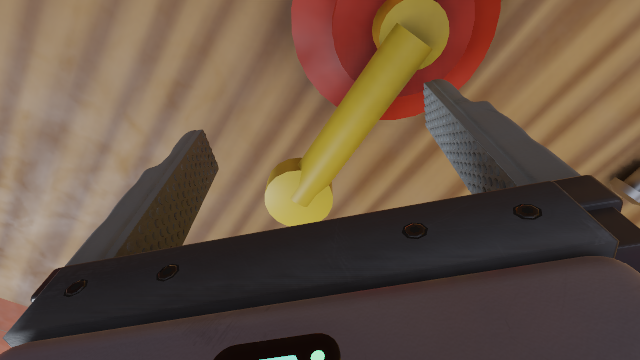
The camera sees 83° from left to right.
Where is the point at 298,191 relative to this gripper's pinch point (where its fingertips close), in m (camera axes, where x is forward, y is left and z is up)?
(-0.002, 0.008, -0.032)

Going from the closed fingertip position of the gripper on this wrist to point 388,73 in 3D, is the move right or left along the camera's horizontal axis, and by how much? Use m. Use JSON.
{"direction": "right", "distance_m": 0.031}

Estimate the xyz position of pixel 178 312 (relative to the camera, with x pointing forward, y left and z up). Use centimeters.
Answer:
(6.4, 2.5, -2.4)

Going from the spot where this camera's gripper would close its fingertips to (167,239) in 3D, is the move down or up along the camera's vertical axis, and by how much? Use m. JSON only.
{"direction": "down", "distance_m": 0.048}

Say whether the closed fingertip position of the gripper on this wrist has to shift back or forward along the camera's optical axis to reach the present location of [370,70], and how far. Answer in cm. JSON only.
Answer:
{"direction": "back", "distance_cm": 2.8}

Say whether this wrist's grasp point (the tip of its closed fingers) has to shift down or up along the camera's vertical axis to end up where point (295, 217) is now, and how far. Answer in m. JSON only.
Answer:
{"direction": "down", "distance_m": 0.046}

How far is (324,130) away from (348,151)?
0.050ft

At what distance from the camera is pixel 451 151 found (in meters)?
0.146

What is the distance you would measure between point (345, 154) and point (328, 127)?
15mm

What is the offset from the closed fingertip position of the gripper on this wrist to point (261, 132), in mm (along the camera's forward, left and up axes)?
(86, 41, 9)

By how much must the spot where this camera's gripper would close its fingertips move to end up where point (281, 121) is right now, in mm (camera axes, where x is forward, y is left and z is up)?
(82, 26, 17)

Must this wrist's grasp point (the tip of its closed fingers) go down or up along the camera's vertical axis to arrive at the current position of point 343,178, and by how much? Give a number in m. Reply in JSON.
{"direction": "down", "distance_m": 0.025}

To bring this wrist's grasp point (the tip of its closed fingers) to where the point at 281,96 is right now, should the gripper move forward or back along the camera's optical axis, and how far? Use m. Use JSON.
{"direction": "forward", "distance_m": 0.072}

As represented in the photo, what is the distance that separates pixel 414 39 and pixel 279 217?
10.8 centimetres

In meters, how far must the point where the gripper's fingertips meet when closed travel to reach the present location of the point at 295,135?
0.089

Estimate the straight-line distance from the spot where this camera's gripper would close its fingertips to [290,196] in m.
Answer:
0.037

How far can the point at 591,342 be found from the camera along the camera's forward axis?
0.144 feet

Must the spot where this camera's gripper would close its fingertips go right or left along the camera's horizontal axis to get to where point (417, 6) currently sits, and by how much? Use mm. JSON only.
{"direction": "right", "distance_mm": 43}

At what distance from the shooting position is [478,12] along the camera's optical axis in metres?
0.183

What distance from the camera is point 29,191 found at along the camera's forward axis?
0.962ft
